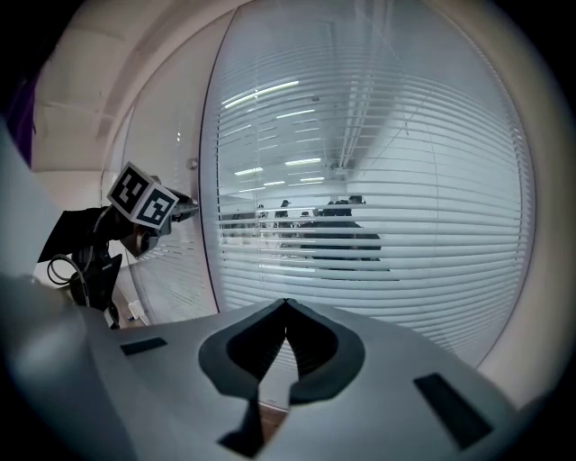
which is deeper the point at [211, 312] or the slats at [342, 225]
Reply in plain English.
Between the point at [211, 312] and the slats at [342, 225], the one lying at greater depth is the point at [211, 312].

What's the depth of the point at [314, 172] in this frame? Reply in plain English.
The distance between the lens and the point at [314, 172] is 24.0 centimetres.

